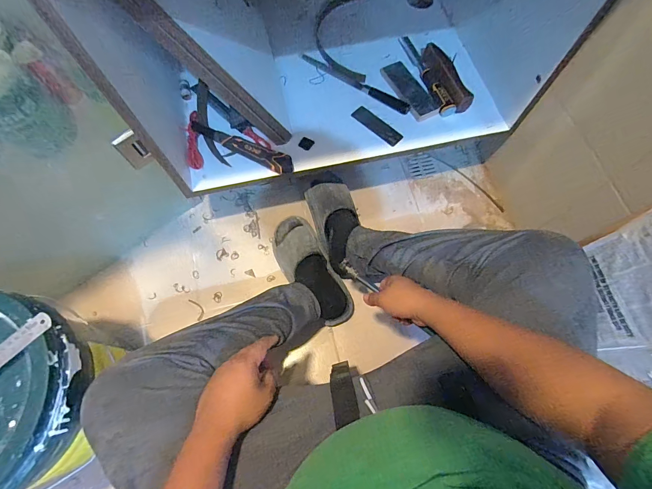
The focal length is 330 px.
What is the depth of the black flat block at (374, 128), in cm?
79.6
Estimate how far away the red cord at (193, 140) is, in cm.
76.5
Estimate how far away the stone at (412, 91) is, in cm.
81.4
